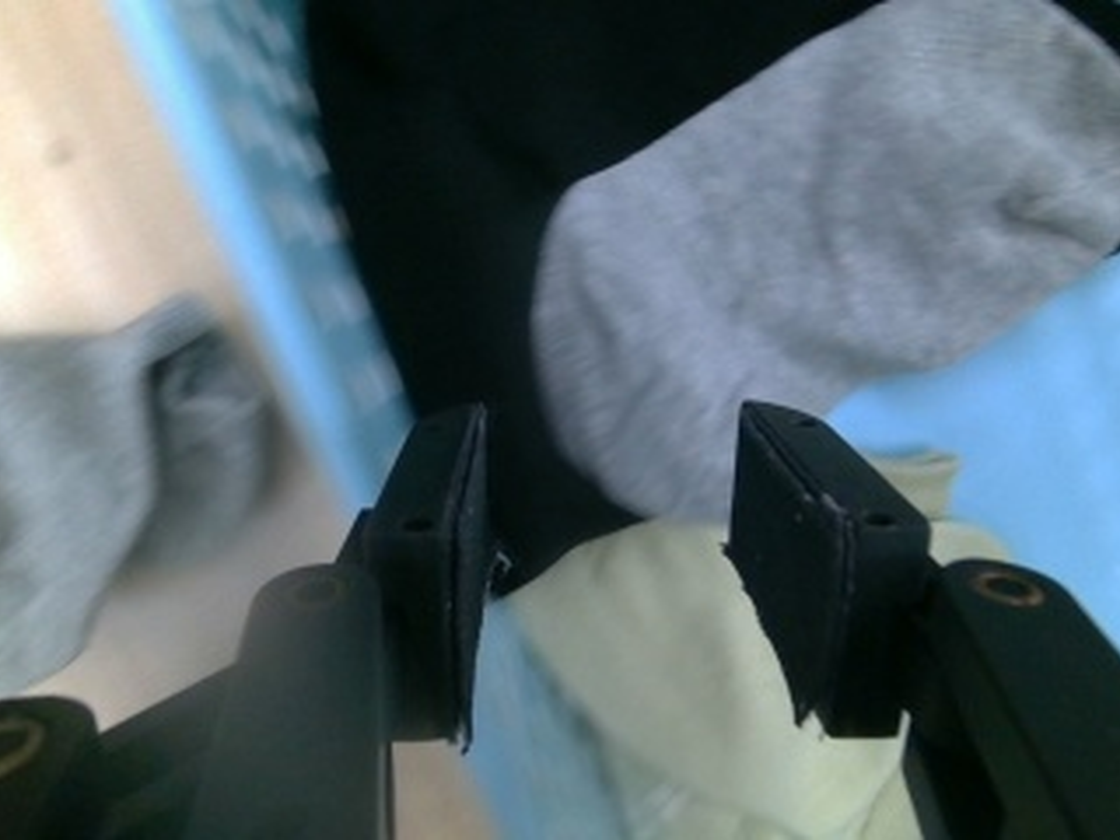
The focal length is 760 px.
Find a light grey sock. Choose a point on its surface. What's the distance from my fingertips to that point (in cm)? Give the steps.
Where the fingertips would meet: at (604, 463), depth ≈ 11.2 cm
Light grey sock: at (915, 180), depth ≈ 15.8 cm
Forward = object depth − fingertip depth = 15.8 − 11.2 = 4.6 cm
Right of the fingertips ≈ 6.9 cm
Down from the fingertips ≈ -5.7 cm
Total distance = √(forward² + right² + down²) = √(4.6² + 6.9² + (-5.7)²) = 10.1 cm
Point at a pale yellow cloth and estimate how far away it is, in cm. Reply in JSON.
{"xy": [645, 638], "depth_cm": 19.2}
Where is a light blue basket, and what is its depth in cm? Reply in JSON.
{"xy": [1111, 418], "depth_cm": 19.8}
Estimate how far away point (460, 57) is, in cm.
17.2
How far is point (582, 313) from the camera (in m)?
0.17
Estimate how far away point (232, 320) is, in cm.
19.1
